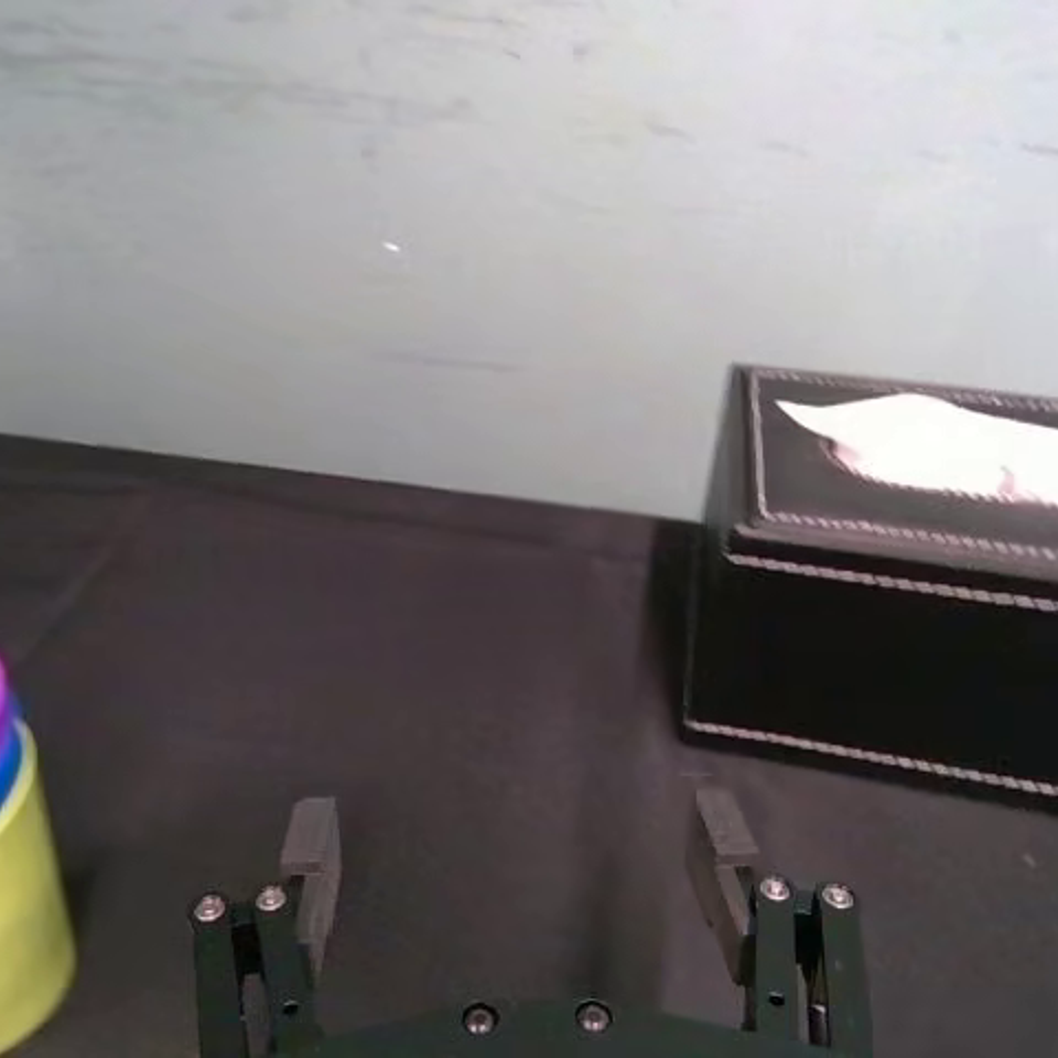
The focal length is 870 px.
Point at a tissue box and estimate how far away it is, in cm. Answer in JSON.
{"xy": [922, 596], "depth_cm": 25.5}
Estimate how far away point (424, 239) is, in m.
0.647
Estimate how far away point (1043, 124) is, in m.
0.513
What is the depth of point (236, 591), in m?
0.383
